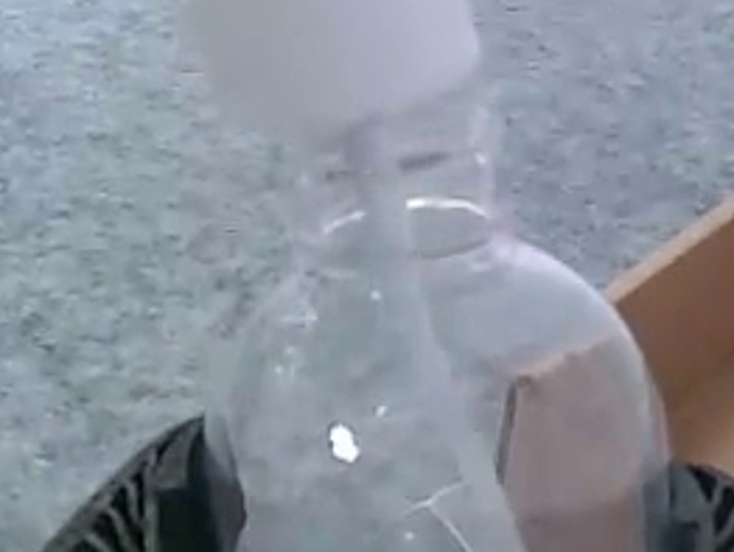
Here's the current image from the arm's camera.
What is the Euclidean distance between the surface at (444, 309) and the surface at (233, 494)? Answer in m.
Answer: 0.028 metres
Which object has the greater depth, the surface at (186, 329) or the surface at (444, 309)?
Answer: the surface at (186, 329)
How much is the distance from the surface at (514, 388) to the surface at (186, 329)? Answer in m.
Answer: 0.219 metres
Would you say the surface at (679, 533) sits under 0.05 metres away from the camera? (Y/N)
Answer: N
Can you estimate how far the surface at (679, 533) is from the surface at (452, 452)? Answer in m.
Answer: 0.023 metres
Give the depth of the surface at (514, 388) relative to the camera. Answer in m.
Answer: 0.107 metres
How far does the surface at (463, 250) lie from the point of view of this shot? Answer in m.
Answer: 0.102 metres
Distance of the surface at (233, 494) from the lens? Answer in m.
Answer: 0.116 metres
